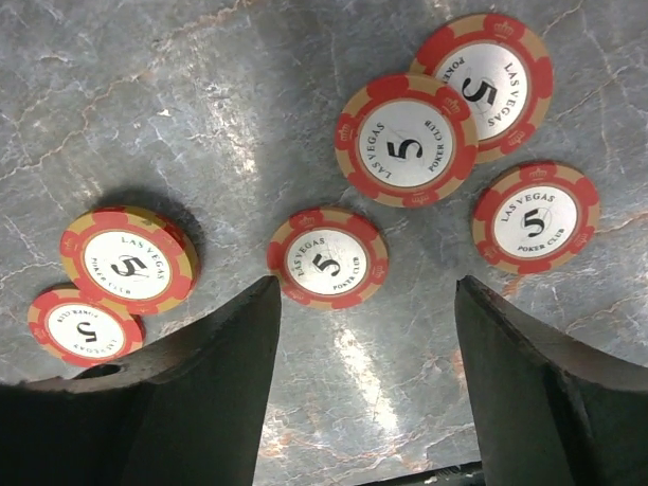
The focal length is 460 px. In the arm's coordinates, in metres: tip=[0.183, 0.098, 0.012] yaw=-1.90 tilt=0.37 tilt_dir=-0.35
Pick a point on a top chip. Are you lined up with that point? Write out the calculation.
Top chip: pixel (485, 54)
Where the gripper would land: (367, 276)
Error right in the picture ~ 0.031 m
Error up in the picture ~ 0.070 m
Picture right, in the arm's axes = (cos(yaw), sin(yaw)) = (cos(-1.90), sin(-1.90)) = (-0.323, -0.946)
Picture up, in the arm's axes = (-sin(yaw), cos(yaw)) = (0.946, -0.323)
Move = error right * picture right + error up * picture up = 0.031 * (-0.323, -0.946) + 0.070 * (0.946, -0.323) = (0.056, -0.052) m
New position = tip + move = (0.183, 0.098) + (0.056, -0.052) = (0.239, 0.046) m
Length of the move = sqrt(0.056**2 + (-0.052)**2) = 0.076 m
Lined up (within 0.02 m)? 0.076 >= 0.02, so no
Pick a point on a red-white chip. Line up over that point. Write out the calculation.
Red-white chip: pixel (538, 210)
Where the gripper would land: (367, 276)
Error right in the picture ~ 0.053 m
Error up in the picture ~ 0.024 m
Picture right, in the arm's axes = (cos(yaw), sin(yaw)) = (cos(-1.90), sin(-1.90)) = (-0.323, -0.946)
Picture up, in the arm's axes = (-sin(yaw), cos(yaw)) = (0.946, -0.323)
Move = error right * picture right + error up * picture up = 0.053 * (-0.323, -0.946) + 0.024 * (0.946, -0.323) = (0.006, -0.058) m
New position = tip + move = (0.183, 0.098) + (0.006, -0.058) = (0.189, 0.040) m
Length of the move = sqrt(0.006**2 + (-0.058)**2) = 0.058 m
Lined up to begin with (within 0.02 m)? 0.058 >= 0.02, so no
